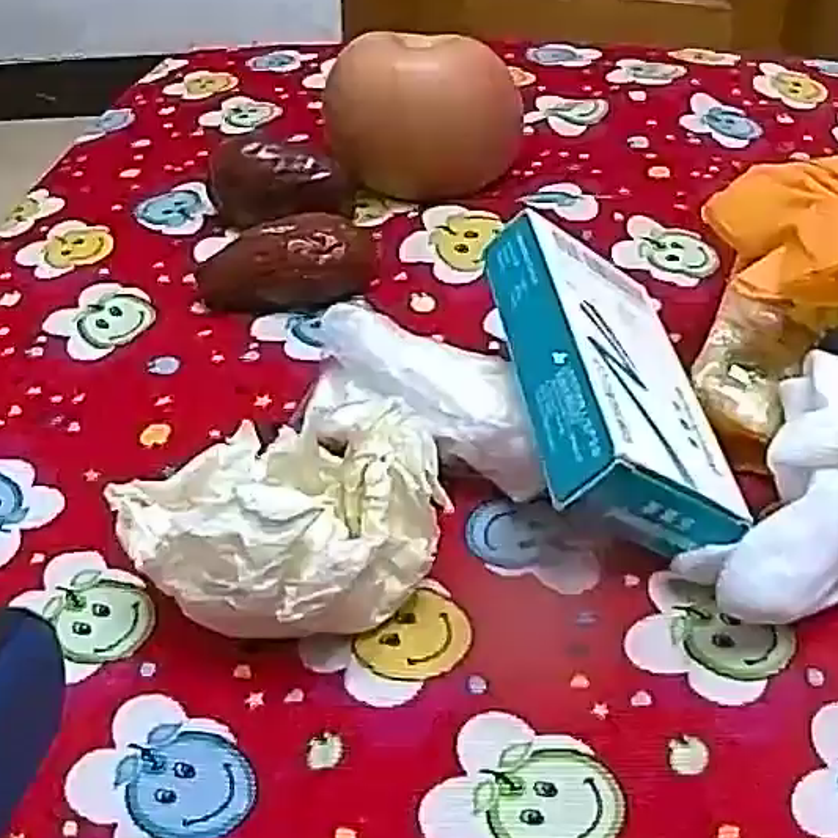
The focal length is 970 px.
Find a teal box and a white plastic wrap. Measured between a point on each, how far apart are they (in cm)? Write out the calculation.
Teal box: pixel (632, 459), depth ≈ 19.1 cm
White plastic wrap: pixel (293, 536), depth ≈ 17.4 cm
Gap across the image ≈ 6.6 cm
Depth gap = 19.1 - 17.4 = 1.7 cm
Distance = sqrt(gap across the image^2 + depth gap^2) = sqrt(6.6^2 + 1.7^2) = 6.8 cm
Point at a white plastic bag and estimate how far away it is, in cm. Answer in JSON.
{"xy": [458, 395], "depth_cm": 23.5}
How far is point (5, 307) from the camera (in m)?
0.31
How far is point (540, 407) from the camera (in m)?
0.21
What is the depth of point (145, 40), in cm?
173.3
